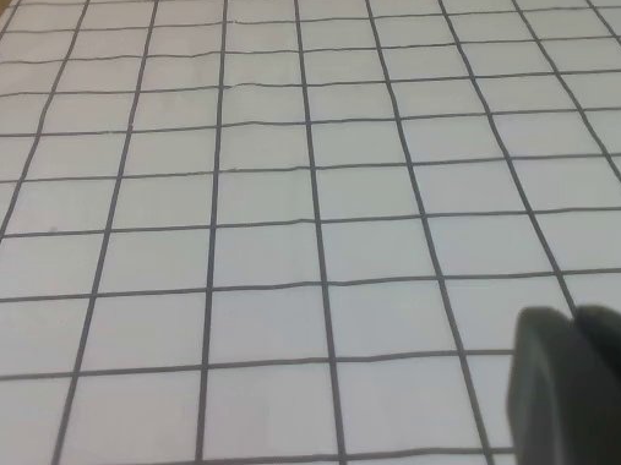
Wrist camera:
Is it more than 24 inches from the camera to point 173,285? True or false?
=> false
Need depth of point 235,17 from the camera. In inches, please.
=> 19.3
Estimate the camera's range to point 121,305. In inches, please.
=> 11.7
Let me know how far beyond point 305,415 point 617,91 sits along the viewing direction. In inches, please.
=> 6.2
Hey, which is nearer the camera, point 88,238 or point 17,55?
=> point 88,238
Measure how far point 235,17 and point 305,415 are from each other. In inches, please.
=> 12.3
